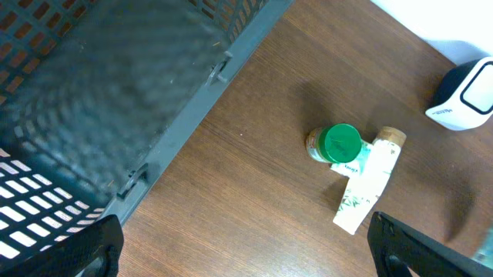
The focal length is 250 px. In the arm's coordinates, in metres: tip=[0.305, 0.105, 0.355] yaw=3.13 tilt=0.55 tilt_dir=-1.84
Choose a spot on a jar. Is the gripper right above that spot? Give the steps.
Jar: pixel (334, 142)
Going straight down, the gripper lands at: (214, 171)
Error right in the image ~ 0.189 m
Error up in the image ~ 0.051 m
Image right, in the arm's axes = (cos(yaw), sin(yaw)) = (cos(3.13), sin(3.13)) = (-1.000, 0.012)
Image up, in the arm's axes = (-sin(yaw), cos(yaw)) = (-0.012, -1.000)
Move = error right * image right + error up * image up = 0.189 * (-1.000, 0.012) + 0.051 * (-0.012, -1.000) = (-0.190, -0.049) m
New position = tip + move = (0.305, 0.105) + (-0.190, -0.049) = (0.115, 0.056) m
Length of the move = sqrt((-0.190)**2 + (-0.049)**2) = 0.196 m
Lined up (within 0.02 m)? 0.196 >= 0.02, so no
